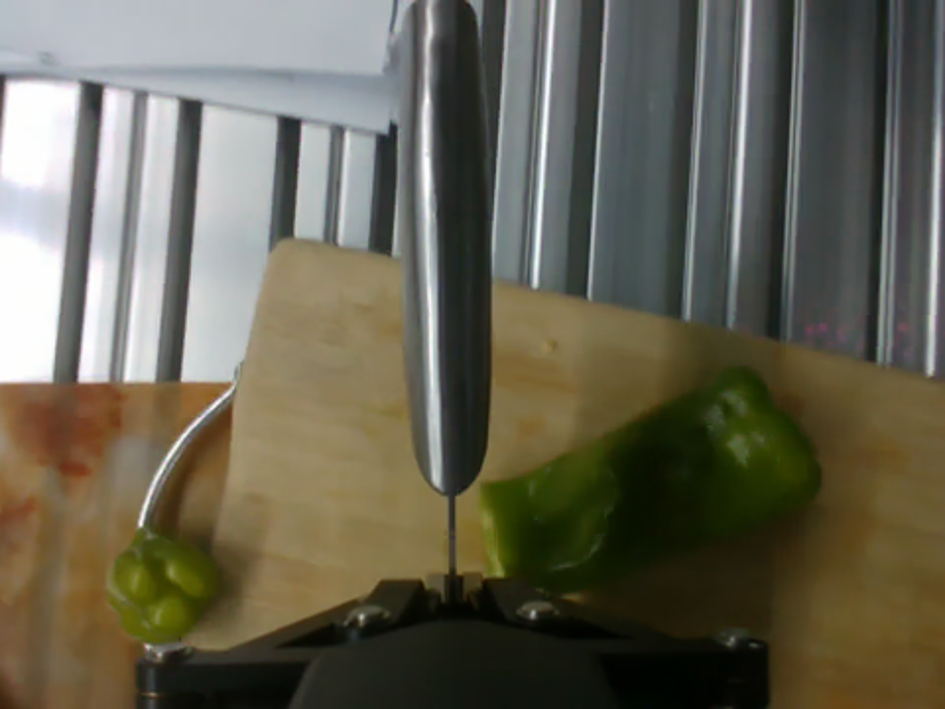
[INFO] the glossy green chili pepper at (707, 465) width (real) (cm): 4.4
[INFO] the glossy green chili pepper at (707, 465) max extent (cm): 11.1
